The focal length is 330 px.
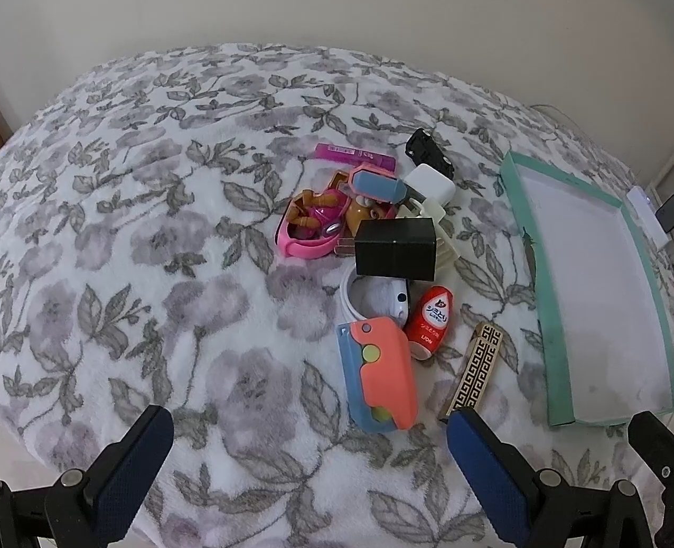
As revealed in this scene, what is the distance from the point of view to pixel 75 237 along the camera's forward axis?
24.2cm

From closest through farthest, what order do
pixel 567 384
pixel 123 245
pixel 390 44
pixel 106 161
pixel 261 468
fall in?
pixel 261 468
pixel 567 384
pixel 123 245
pixel 106 161
pixel 390 44

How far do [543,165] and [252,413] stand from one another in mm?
404

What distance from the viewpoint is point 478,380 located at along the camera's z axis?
0.201 m

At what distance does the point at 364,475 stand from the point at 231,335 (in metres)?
0.128

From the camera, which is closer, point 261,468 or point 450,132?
point 261,468

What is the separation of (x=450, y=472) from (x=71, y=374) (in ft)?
0.941

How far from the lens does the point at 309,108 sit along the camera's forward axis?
1.174 ft

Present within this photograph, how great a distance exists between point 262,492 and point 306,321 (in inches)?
4.63

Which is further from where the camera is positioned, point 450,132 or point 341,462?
point 450,132

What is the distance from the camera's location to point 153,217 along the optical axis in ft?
0.845

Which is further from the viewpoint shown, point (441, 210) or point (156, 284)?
point (441, 210)

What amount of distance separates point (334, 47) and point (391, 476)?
635mm

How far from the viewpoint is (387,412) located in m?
0.176

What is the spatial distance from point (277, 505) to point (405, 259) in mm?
170

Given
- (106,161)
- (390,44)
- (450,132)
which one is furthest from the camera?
(390,44)

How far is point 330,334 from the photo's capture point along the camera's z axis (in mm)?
219

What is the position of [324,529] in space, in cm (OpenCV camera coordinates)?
(-0.4, 15.1, 15.0)

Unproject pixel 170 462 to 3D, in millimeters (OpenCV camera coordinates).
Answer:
(-105, 117, 161)

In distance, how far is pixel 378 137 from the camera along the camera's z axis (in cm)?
34.1

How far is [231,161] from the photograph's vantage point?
30.0cm

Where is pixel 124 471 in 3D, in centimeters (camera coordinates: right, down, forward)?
(-5.5, 5.0, 6.0)

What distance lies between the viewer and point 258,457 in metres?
0.170
